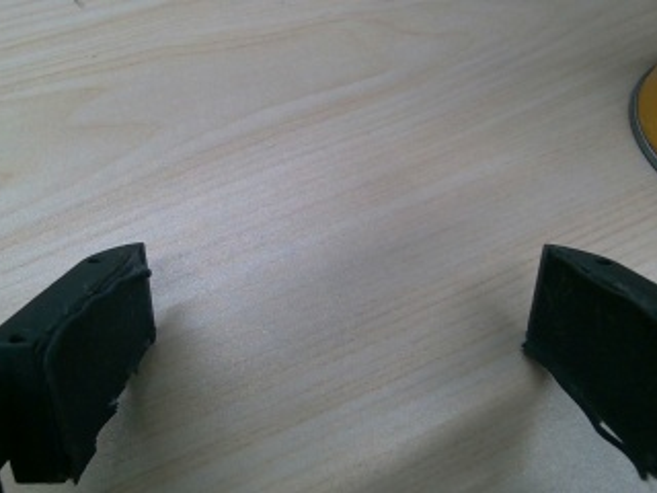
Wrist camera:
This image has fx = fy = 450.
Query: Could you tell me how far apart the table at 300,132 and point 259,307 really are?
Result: 5.5 centimetres.
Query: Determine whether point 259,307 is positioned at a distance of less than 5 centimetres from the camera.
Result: No.
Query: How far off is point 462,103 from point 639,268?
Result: 6.6 centimetres.
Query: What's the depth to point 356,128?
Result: 13.2 centimetres.
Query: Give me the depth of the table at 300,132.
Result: 13.1 centimetres.
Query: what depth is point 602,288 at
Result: 7.1 centimetres.
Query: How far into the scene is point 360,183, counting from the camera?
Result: 12.3 centimetres.
